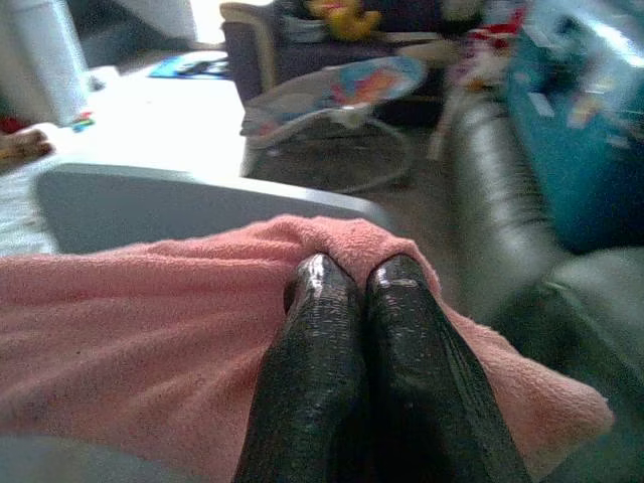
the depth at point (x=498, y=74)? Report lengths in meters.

Maybe 1.000 m.

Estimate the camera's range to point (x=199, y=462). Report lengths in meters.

Maybe 0.084 m.

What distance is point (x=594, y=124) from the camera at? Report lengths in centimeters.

It's 51.1 cm away.

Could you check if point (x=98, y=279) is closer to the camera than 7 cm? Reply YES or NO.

NO

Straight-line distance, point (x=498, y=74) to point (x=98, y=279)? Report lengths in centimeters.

Best guess: 109.0 cm.

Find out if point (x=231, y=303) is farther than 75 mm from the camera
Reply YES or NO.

YES

